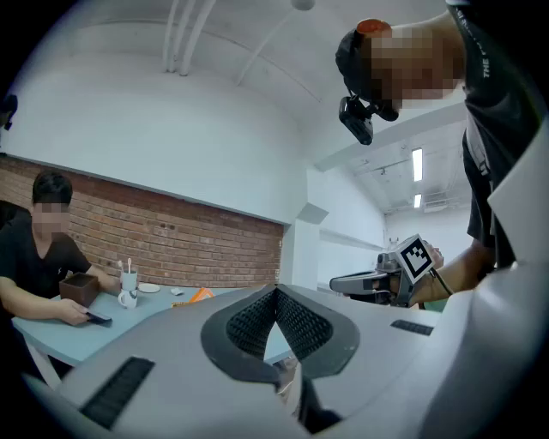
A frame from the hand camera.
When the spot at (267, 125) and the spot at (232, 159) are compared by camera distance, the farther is the spot at (267, 125).
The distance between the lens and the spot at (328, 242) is 201 centimetres.
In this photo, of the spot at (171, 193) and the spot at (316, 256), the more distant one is the spot at (316, 256).
